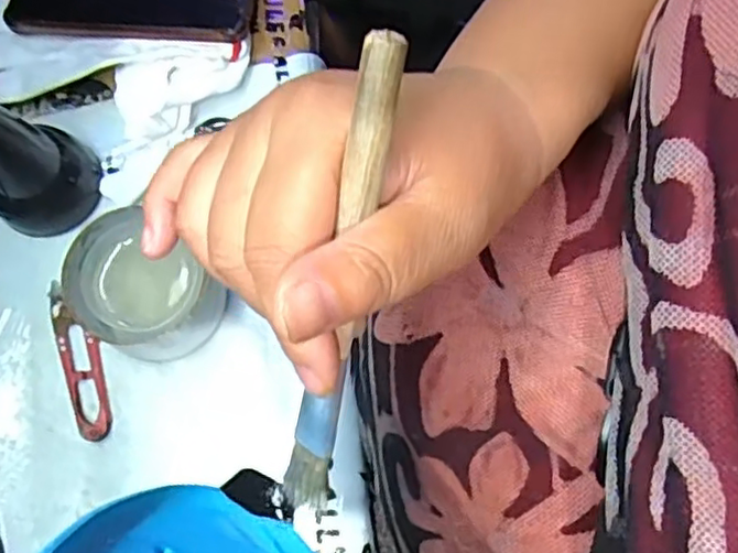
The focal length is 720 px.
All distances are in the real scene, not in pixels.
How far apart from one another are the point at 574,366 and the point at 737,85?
0.107 meters

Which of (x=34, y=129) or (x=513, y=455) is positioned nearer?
(x=513, y=455)

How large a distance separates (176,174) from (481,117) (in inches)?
4.04

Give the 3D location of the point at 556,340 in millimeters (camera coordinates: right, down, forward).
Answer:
(67, 23, 256)

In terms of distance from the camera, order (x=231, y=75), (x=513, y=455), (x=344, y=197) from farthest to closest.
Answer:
(x=231, y=75), (x=513, y=455), (x=344, y=197)

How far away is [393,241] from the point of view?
0.182m

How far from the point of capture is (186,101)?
48.3 centimetres

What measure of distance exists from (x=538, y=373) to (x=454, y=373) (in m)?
0.038

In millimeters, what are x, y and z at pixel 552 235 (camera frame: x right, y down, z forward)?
(68, -15, 266)

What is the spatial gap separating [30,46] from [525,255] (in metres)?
0.404

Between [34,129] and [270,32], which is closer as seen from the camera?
[34,129]

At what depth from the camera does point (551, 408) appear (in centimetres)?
25.5

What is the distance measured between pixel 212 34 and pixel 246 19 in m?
0.025

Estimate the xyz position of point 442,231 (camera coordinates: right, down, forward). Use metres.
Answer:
(0.020, -0.012, 0.192)

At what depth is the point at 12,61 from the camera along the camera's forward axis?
19.60 inches

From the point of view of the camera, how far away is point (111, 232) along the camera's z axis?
41.4cm

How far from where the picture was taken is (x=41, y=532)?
0.418 m

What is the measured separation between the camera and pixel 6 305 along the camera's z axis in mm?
456

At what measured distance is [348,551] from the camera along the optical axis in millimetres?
420

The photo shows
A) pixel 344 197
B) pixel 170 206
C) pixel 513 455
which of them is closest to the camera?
pixel 344 197

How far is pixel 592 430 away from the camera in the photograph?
24.7 cm

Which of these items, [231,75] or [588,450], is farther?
[231,75]

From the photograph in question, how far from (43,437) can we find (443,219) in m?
0.343
